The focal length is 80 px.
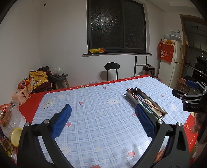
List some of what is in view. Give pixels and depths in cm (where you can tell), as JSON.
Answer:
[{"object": "tray", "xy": [130, 91], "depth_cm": 50.5}, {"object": "yellow lid", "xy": [15, 135]}, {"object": "tissue pack", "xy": [22, 95]}]

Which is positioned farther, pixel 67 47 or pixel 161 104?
pixel 67 47

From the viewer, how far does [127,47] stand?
153.1 cm

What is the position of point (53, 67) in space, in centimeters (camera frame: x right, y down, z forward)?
(-77.2, -23.0, 103.3)

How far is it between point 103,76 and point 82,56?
0.53 meters

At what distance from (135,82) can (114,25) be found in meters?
1.25

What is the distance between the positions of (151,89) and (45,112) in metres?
0.75

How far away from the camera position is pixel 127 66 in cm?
156.3

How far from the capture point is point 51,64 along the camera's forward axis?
1.09 m

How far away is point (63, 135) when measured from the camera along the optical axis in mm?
248

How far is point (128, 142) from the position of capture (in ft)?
0.74

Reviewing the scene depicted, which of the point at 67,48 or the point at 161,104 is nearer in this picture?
the point at 161,104

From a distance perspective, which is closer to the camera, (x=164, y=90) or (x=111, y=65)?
(x=164, y=90)

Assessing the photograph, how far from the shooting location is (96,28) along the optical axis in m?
1.19

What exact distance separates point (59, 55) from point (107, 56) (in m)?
0.82

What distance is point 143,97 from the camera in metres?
0.45

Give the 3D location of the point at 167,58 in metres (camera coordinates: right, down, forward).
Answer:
(1.496, -0.584, 1.364)

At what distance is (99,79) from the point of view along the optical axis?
4.874 feet
